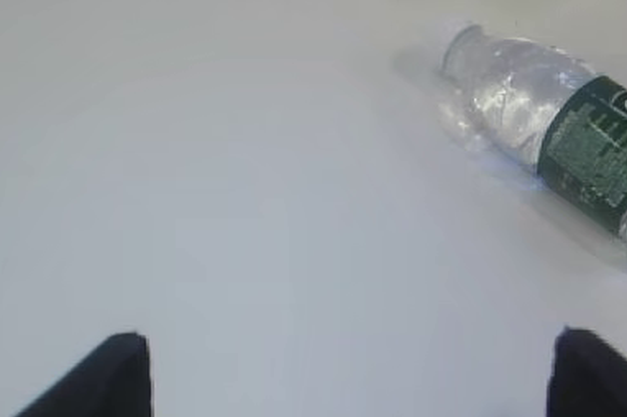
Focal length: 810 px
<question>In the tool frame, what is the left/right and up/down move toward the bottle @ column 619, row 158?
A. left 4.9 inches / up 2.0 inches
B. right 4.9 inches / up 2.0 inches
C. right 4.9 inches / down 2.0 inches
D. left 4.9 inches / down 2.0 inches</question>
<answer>C. right 4.9 inches / down 2.0 inches</answer>
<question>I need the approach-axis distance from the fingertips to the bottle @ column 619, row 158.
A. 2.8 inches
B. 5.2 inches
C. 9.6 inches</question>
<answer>C. 9.6 inches</answer>
